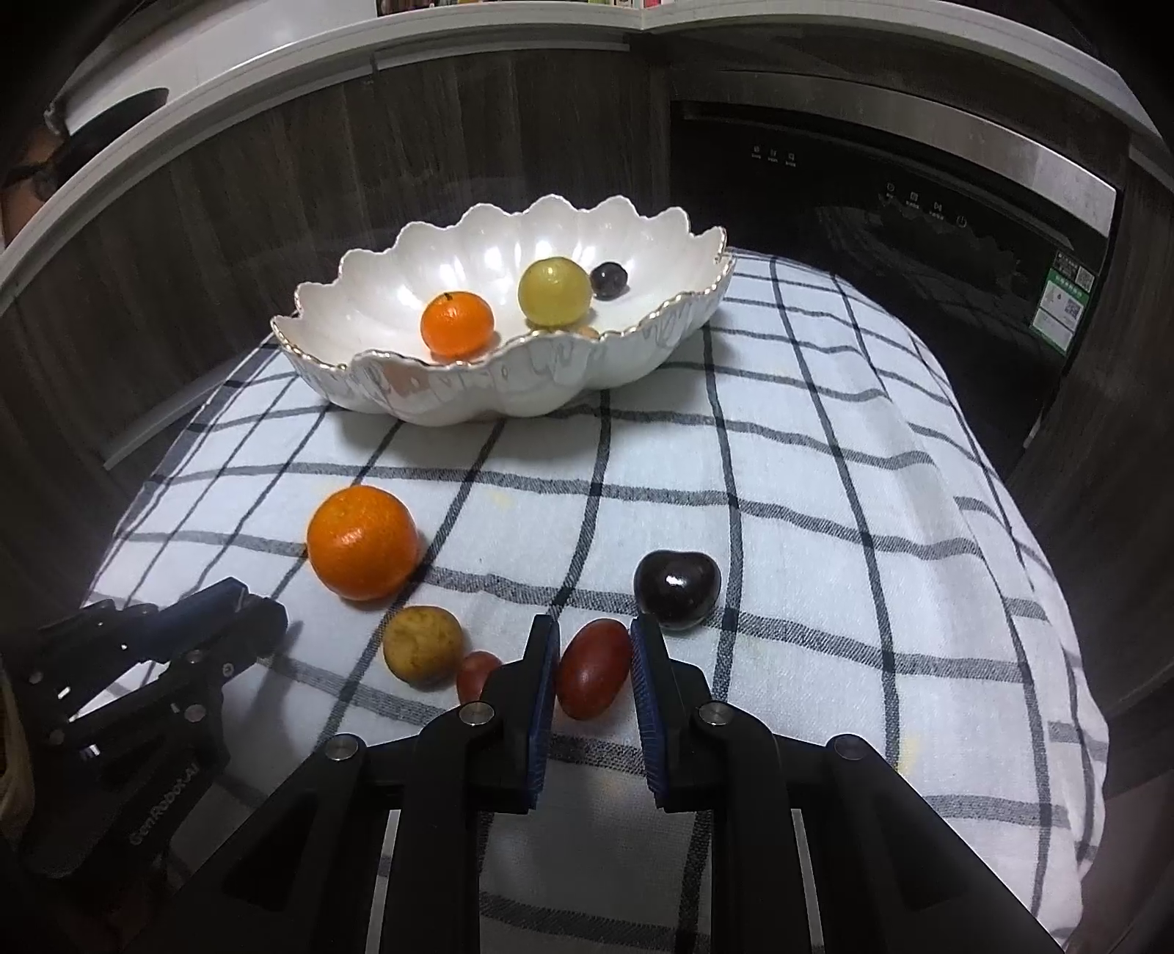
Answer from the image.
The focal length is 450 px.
- How wide is the glossy dark cherry near [679, 588], for grasping purposes? [inches]
- 1.1 in
- In terms of distance to the camera, which is greater: the bowl near [352, 339] or the glossy dark cherry near [679, 588]?
A. the glossy dark cherry
B. the bowl
- B.
- Any idea how far the glossy dark cherry near [679, 588] is from the cloth near [890, 604]?
A. 2.3 in
B. 1.0 in
C. 3.4 in
D. 1.5 in
- C.
